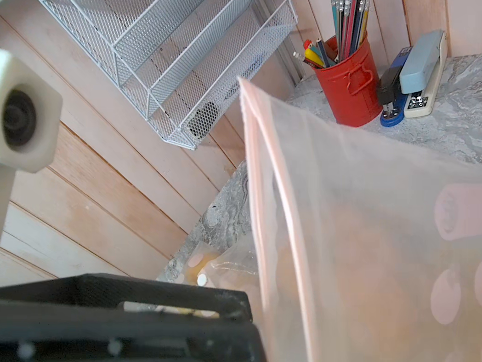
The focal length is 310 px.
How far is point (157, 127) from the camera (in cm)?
59.0
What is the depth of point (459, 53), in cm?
52.4
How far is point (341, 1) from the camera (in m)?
0.432
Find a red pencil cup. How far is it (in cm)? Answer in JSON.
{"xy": [348, 81], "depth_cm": 49.0}
